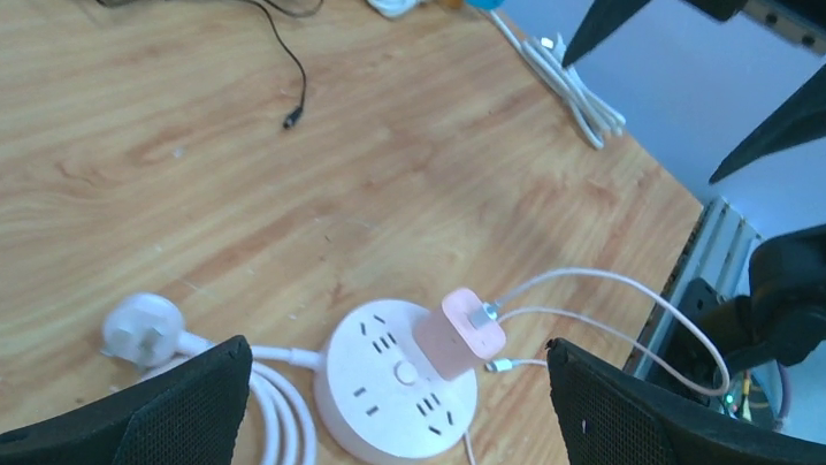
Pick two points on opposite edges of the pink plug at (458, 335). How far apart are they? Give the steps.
Physical size ≈ 4.0 cm
Opposite edges: (438, 307), (479, 364)
Size in pixels = sqrt((479 - 438)^2 + (364 - 307)^2) = 70 px
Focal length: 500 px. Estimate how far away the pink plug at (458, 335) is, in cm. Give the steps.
Depth = focal length * physical size / size in pixels = 500 * 4.0 / 70 = 28.6 cm
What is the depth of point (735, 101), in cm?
62.2
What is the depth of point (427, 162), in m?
0.451
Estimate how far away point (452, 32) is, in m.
0.589
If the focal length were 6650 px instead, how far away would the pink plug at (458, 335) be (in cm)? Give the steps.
Depth = focal length * physical size / size in pixels = 6650 * 4.0 / 70 = 380.0 cm
